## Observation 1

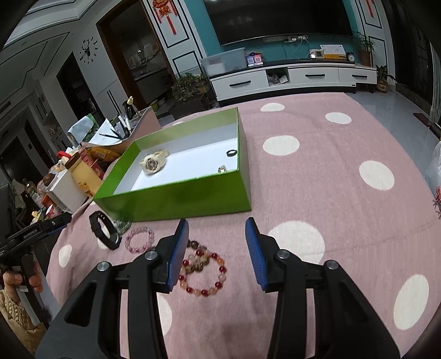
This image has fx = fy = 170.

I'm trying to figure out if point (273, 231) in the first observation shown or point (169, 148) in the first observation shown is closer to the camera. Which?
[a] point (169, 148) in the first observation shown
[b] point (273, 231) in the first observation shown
[b]

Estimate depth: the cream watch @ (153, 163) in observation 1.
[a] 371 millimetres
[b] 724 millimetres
[a]

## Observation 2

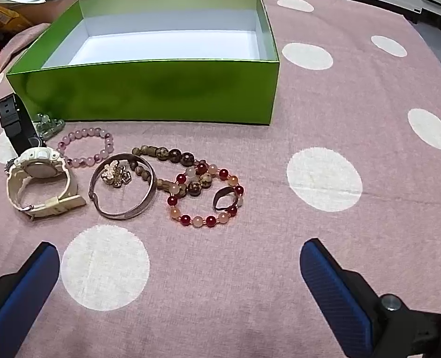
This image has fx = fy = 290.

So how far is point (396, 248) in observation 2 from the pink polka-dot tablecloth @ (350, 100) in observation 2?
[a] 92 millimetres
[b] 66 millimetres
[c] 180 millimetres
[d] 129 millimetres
[c]

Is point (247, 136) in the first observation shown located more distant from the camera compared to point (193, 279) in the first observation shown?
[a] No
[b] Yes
[b]

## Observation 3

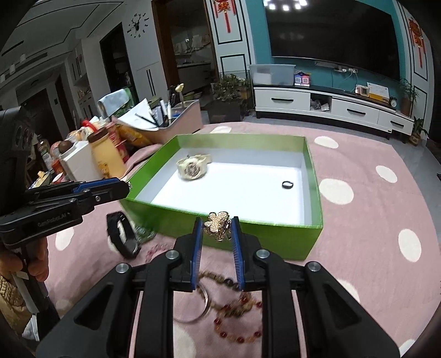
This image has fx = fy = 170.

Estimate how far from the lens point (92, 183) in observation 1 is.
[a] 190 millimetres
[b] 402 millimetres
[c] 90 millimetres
[b]

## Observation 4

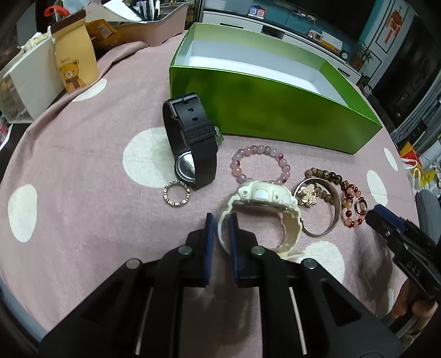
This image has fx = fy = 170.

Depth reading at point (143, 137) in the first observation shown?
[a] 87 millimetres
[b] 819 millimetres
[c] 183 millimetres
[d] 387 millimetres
[d]

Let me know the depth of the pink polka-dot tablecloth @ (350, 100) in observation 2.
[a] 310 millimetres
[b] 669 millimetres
[a]

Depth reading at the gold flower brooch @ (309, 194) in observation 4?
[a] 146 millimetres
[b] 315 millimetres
[a]

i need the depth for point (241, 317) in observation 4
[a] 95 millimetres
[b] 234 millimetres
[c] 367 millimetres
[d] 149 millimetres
[a]

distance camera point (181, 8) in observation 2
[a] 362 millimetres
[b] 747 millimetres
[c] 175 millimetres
[a]

